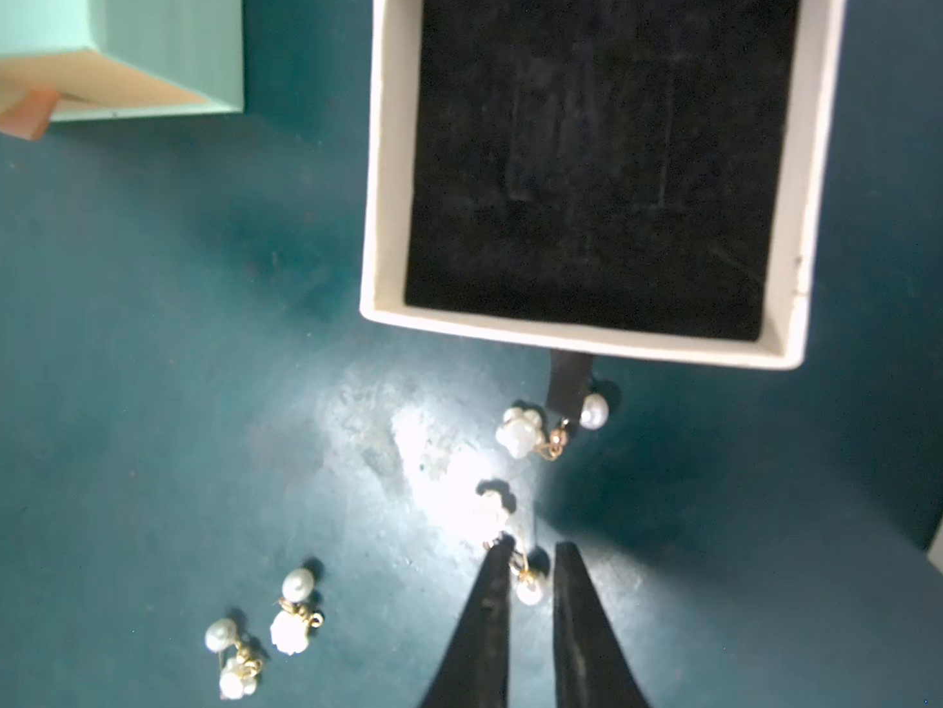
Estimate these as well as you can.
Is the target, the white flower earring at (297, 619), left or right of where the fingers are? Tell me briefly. Measured against the claw, the white flower earring at (297, 619) lies left.
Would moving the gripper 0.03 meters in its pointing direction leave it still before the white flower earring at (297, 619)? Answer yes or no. no
